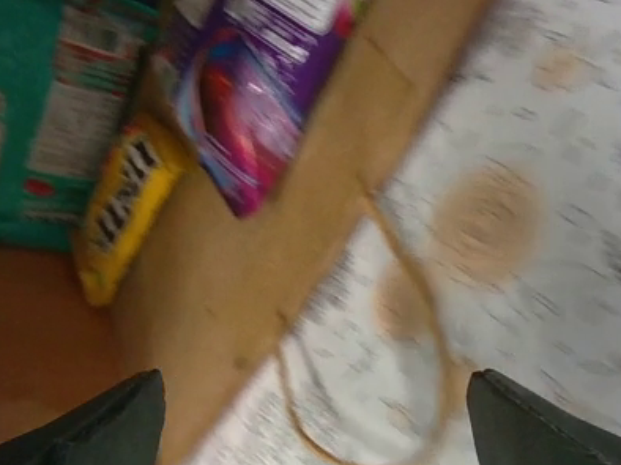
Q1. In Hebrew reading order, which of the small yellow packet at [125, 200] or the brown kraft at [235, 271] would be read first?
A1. the brown kraft

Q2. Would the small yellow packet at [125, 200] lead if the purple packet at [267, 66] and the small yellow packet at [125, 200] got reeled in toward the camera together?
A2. no

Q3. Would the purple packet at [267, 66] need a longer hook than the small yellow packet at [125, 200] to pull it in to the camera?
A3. no

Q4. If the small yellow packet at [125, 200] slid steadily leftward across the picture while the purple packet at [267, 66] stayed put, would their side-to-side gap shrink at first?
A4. no

